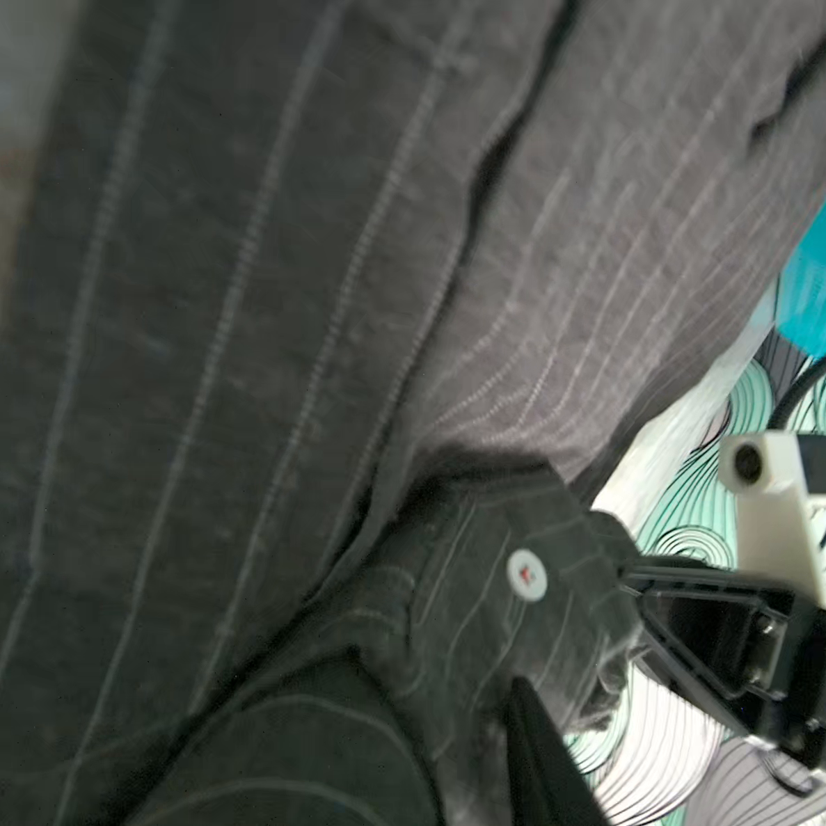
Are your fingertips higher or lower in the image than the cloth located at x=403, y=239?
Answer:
lower
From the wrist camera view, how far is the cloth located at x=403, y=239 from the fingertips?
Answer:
0.082 m
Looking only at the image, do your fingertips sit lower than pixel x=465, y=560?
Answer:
yes
